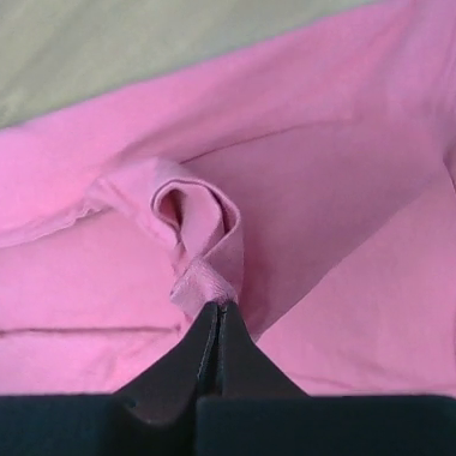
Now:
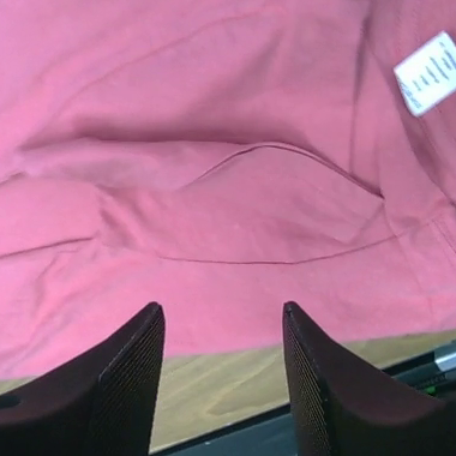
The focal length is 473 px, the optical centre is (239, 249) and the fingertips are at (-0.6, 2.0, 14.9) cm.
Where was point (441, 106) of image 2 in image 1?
out of view
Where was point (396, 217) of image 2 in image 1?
out of view
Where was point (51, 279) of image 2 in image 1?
[123, 358]
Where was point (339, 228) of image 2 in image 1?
[409, 368]
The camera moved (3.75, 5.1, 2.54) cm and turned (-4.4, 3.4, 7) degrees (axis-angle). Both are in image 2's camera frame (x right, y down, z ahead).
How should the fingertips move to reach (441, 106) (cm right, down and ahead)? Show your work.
In image 1: out of view, so can't triangulate
Estimated depth ≈ 24.0 cm
Right of the camera ≈ 10.3 cm
Down from the camera ≈ -7.4 cm
Offset = (right, down, depth) - fingertips = (10.3, -7.4, 24.0) - (-0.6, 2.0, 14.9) = (10.9, -9.4, 9.1) cm
Between the fingers? no
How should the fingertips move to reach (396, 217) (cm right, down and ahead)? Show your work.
In image 1: out of view, so can't triangulate
Estimated depth ≈ 27.1 cm
Right of the camera = (x - centre x) × depth / focal length = (396 - 239) × 27.1 / 473 = 9.0 cm
Down from the camera = (y - centre y) × depth / focal length = (217 - 249) × 27.1 / 473 = -1.8 cm
Offset = (right, down, depth) - fingertips = (9.0, -1.8, 27.1) - (-0.6, 2.0, 14.9) = (9.6, -3.8, 12.2) cm
Between the fingers? no
